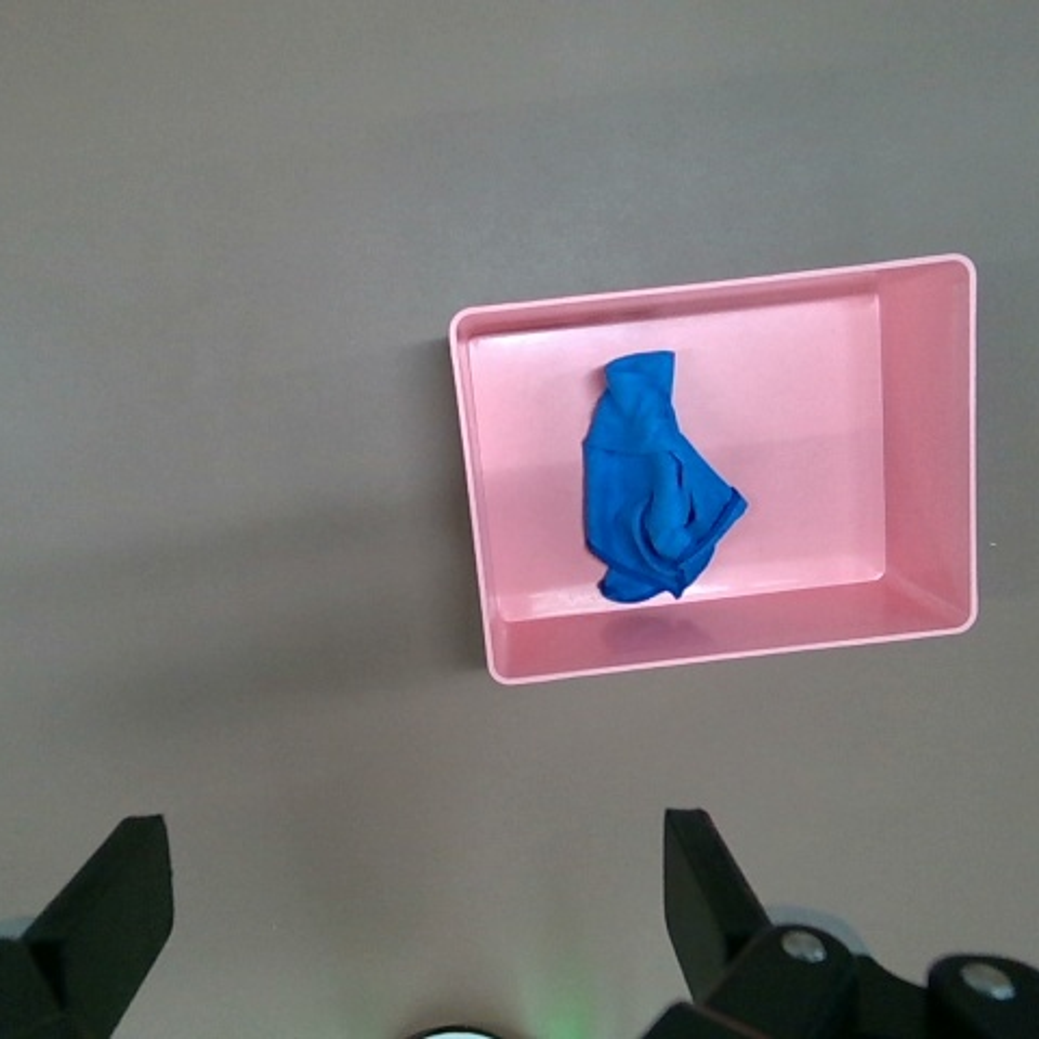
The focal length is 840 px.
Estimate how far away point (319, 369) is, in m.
0.61
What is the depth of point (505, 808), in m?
0.68
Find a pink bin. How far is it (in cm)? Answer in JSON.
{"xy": [825, 379], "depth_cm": 61.2}
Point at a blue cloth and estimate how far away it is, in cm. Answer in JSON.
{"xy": [656, 509], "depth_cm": 58.5}
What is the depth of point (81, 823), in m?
0.68
